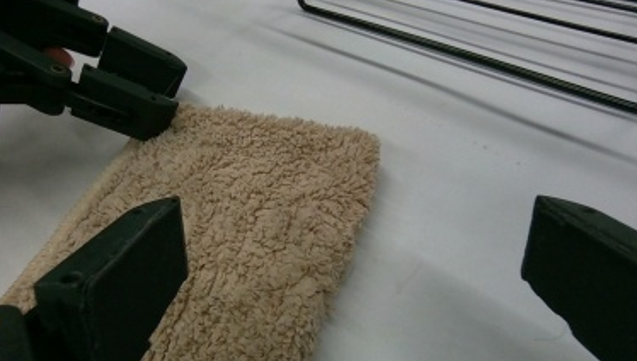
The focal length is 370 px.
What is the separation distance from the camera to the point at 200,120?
18.3 cm

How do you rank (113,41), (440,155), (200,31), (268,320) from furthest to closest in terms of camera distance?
(200,31)
(113,41)
(440,155)
(268,320)

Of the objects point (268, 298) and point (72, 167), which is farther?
point (72, 167)

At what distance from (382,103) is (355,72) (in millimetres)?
29

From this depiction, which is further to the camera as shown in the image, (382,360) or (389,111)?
(389,111)

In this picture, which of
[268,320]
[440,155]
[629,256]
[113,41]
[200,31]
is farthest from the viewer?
[200,31]

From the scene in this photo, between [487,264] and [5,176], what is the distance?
25.0 cm

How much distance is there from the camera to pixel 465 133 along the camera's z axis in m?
0.17

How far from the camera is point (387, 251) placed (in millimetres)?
144

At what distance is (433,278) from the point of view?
13.5 centimetres

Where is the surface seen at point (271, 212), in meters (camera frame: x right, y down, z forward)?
(-0.018, 0.012, 0.144)

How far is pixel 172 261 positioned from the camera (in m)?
0.08

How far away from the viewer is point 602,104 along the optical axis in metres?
0.17

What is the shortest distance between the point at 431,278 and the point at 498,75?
0.371 ft

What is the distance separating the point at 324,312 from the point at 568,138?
12.7 cm

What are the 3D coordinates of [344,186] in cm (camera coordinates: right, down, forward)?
(1.0, 0.2, 14.5)

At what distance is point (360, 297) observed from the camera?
0.14m

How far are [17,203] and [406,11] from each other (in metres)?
0.24

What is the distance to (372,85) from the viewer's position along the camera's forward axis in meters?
0.20

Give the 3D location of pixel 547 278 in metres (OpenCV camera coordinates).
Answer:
(0.051, 0.022, 0.082)

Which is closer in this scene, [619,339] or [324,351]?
[619,339]

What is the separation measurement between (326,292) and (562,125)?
12.8 centimetres

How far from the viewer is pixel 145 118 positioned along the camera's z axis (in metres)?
0.17
